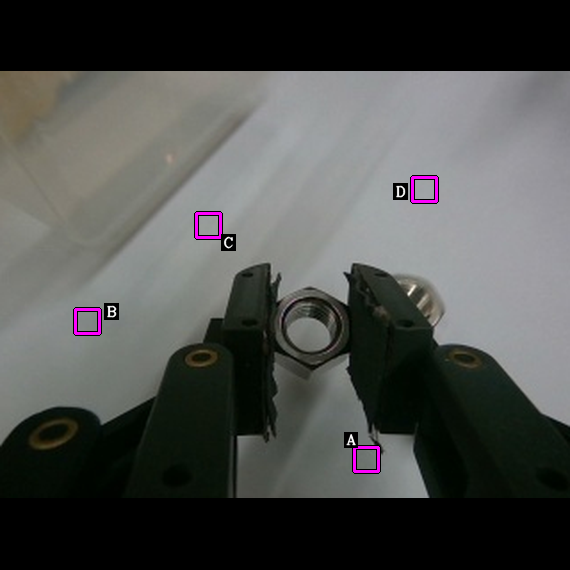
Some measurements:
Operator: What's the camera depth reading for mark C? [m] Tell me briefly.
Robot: 0.154 m from the camera.
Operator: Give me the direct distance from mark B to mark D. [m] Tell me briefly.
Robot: Somewhere around 0.145 m.
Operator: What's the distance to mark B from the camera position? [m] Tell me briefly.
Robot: 0.132 m, roughly.
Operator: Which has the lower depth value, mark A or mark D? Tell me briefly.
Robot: Mark A.
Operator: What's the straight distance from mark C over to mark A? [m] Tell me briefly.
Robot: Roughly 0.101 m in a straight line.
